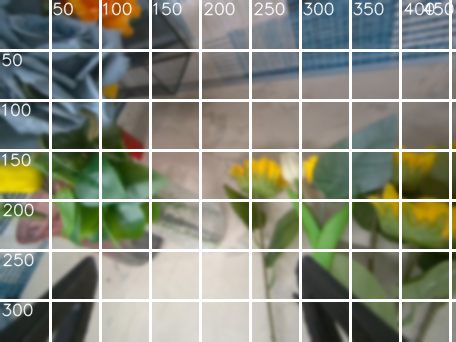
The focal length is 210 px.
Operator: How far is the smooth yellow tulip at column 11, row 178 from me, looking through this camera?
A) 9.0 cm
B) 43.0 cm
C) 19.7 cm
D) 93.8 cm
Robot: C) 19.7 cm
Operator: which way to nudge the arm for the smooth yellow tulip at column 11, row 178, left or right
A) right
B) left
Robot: B) left
